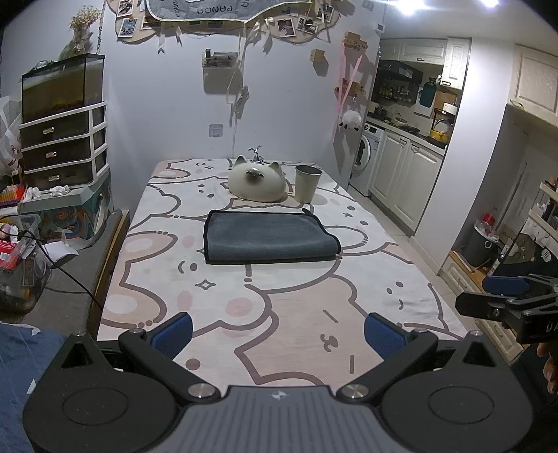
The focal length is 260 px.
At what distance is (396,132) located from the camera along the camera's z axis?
87.61 inches

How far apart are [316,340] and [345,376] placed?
7.8cm

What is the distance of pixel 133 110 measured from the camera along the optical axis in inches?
31.99

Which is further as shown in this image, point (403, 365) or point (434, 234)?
point (434, 234)

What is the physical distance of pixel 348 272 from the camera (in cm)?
55.7

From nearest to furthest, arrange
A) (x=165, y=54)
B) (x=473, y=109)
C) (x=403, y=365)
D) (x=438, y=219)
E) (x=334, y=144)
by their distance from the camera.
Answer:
1. (x=403, y=365)
2. (x=165, y=54)
3. (x=334, y=144)
4. (x=473, y=109)
5. (x=438, y=219)

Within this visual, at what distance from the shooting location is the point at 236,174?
743mm

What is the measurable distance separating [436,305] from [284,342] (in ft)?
1.206

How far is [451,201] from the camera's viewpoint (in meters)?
1.682

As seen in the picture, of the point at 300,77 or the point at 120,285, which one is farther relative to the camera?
the point at 300,77

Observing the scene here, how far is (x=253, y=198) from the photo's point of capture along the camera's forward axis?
75.5 cm

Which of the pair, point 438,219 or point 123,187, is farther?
point 438,219

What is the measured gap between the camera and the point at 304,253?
564 millimetres

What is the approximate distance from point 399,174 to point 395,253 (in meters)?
2.027

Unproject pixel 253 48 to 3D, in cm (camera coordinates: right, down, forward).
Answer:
(-9.6, -80.2, 77.9)

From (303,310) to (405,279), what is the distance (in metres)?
0.278

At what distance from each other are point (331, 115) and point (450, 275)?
1548 millimetres

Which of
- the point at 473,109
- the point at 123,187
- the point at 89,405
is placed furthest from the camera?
the point at 473,109

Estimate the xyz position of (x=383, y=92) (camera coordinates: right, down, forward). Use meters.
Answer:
(1.400, -2.165, 2.770)

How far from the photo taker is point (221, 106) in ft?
2.978

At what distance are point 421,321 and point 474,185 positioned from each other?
1.617 metres

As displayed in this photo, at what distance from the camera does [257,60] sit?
2.678ft

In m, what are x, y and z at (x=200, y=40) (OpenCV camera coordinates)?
(-0.297, -0.815, 0.707)
